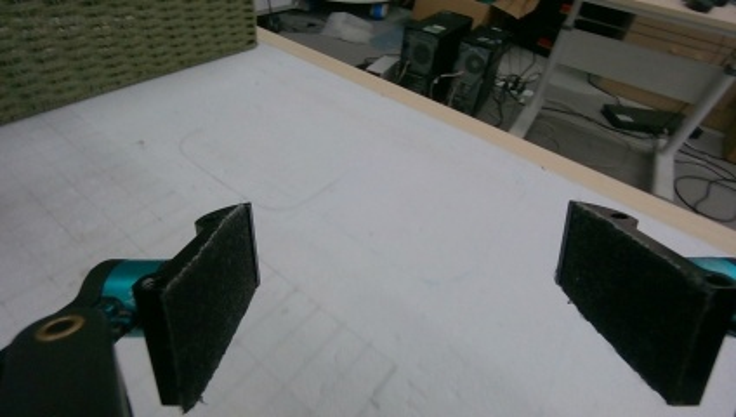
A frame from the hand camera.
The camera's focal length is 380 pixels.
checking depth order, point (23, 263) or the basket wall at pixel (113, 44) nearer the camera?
Point (23, 263)
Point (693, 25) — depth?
1.037 m
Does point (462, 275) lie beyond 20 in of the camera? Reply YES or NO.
NO
